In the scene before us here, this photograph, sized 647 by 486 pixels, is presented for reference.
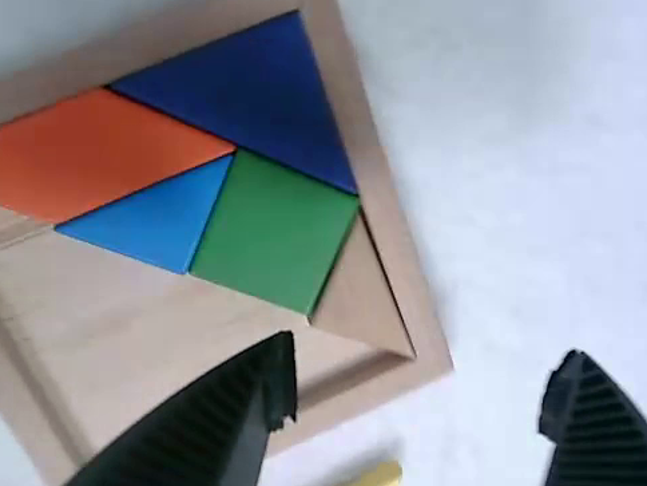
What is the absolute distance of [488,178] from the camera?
17.6 centimetres

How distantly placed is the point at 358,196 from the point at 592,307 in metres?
0.093

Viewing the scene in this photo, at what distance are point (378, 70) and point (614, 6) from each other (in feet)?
0.227

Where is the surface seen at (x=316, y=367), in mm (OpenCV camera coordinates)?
(-2, 37, 180)

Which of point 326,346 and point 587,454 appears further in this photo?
point 326,346

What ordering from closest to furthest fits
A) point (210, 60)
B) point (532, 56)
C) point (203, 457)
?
point (203, 457)
point (210, 60)
point (532, 56)

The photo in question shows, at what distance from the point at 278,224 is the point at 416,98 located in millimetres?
51

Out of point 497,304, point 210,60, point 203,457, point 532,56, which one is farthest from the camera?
point 497,304

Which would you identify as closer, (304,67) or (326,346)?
(304,67)

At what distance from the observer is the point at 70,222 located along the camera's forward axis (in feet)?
0.481

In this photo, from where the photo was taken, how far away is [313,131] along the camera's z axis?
15.2 centimetres

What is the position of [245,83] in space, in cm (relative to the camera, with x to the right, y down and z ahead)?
(-1.9, -3.8, 14.5)

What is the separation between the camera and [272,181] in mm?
153

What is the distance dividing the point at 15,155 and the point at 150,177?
0.098 ft

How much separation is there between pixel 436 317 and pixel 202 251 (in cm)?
7.2

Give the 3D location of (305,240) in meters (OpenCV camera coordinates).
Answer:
(-0.005, -0.001, 0.159)

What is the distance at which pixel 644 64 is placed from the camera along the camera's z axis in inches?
6.92

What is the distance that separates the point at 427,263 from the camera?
180 millimetres

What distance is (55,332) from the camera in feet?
0.527

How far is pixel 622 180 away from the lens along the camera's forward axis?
186mm

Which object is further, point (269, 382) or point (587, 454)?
point (269, 382)

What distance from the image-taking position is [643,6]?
17.0 cm

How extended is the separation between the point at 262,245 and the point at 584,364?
82mm
